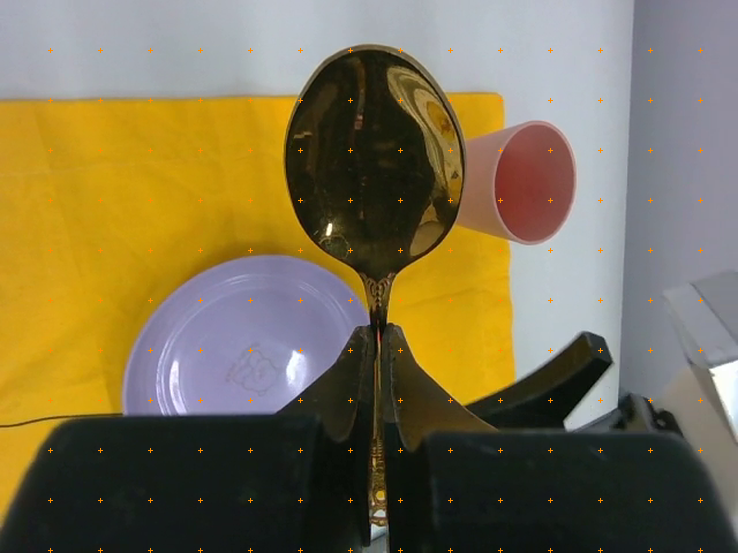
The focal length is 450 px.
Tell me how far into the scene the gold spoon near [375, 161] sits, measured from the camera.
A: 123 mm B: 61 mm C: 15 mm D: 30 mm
A
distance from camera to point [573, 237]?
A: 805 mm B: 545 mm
B
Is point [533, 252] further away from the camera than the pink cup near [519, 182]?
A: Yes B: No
A
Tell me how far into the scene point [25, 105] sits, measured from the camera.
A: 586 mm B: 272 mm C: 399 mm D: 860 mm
B
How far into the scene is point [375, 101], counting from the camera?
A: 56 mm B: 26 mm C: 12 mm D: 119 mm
D
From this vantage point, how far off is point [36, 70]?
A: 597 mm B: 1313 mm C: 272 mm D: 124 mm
C
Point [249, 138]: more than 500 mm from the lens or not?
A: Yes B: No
B
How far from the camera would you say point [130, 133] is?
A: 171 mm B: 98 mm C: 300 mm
C
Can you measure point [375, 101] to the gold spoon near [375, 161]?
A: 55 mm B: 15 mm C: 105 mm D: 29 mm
B
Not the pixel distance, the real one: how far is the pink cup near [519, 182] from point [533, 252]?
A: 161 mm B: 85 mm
A
